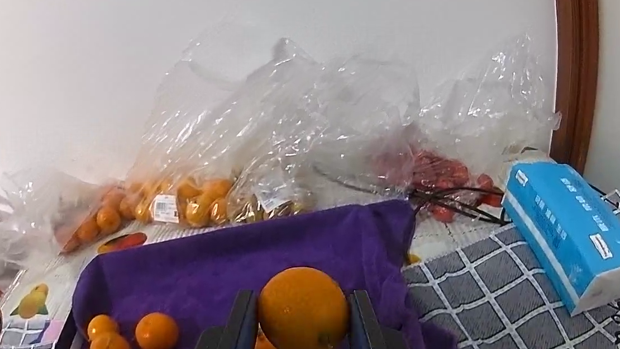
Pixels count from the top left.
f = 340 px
Question: Planning a pinch grasp on the round orange at (303, 310): how wide is it (mm)? Roughly is fine. Return JSON.
Answer: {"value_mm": 31}

Question: The blue tissue pack or the round orange at (303, 310): which one is nearer the camera? Return JSON.
Answer: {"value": "round orange"}

Question: The blue tissue pack at (586, 249) to the round orange at (303, 310), how far (mm)? Roughly is fine. Return JSON.
Answer: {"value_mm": 249}

